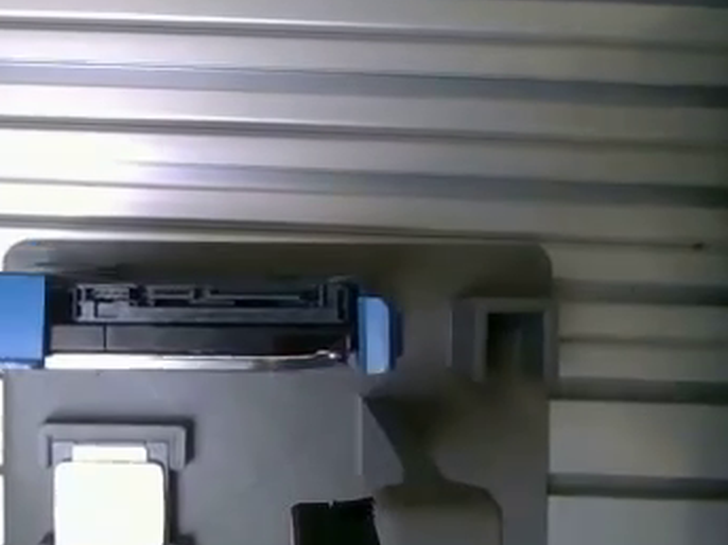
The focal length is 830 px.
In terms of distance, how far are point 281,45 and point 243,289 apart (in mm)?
177

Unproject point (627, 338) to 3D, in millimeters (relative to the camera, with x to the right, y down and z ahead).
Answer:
(105, 27, 348)

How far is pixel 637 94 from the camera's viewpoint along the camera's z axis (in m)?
0.35

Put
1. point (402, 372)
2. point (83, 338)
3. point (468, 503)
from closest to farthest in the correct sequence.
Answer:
1. point (83, 338)
2. point (468, 503)
3. point (402, 372)

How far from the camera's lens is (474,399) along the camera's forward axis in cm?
33.7

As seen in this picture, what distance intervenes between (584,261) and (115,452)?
200 mm

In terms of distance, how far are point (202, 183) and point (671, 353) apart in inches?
7.92

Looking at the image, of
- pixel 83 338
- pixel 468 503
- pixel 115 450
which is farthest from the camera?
pixel 115 450

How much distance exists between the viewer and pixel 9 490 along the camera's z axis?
0.32 m

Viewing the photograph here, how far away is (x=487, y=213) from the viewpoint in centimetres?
34.1

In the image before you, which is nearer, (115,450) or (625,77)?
(115,450)

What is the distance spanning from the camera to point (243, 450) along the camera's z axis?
0.33m

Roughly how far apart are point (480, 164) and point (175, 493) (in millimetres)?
180

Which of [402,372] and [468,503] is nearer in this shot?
[468,503]

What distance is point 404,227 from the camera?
0.34 metres

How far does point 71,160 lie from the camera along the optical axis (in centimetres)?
32.6

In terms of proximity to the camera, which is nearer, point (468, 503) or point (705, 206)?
point (468, 503)

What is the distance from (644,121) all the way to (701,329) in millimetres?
87

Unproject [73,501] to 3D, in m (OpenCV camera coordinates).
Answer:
(-0.111, 0.088, 0.307)

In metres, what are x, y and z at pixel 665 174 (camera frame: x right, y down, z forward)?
(0.120, -0.039, 0.348)

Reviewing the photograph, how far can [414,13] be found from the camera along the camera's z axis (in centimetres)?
33.7

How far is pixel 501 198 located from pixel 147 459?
0.17 meters

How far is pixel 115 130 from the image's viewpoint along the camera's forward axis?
327 mm
